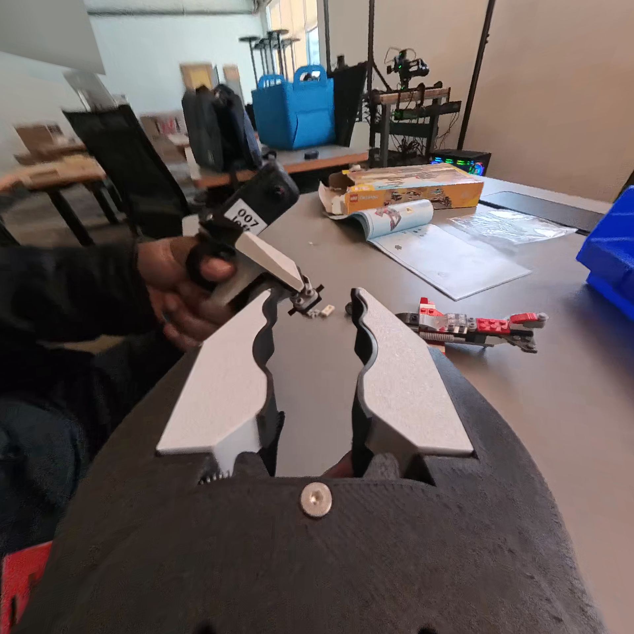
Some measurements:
Operator: whats closer to the camera the surface at (x=563, y=92) or the surface at (x=605, y=334)
Robot: The nearer one is the surface at (x=605, y=334).
Operator: what depth is the surface at (x=414, y=96) at
Answer in mm.
Robot: 2376 millimetres from the camera.
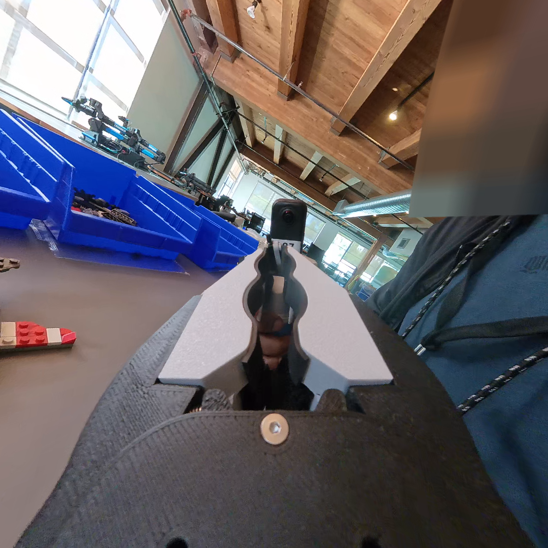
Operator: whats closer to the camera the surface at (x=171, y=213) or the surface at (x=152, y=105)
Robot: The nearer one is the surface at (x=171, y=213).
Operator: what depth is the surface at (x=5, y=540) at
Answer in mm.
Robot: 96 millimetres from the camera.
